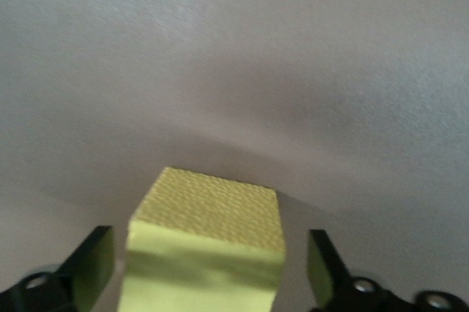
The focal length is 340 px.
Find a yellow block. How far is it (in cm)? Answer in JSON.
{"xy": [205, 245], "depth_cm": 12.7}
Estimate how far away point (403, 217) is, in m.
0.185
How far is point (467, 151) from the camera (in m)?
0.176
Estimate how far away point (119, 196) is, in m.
0.191
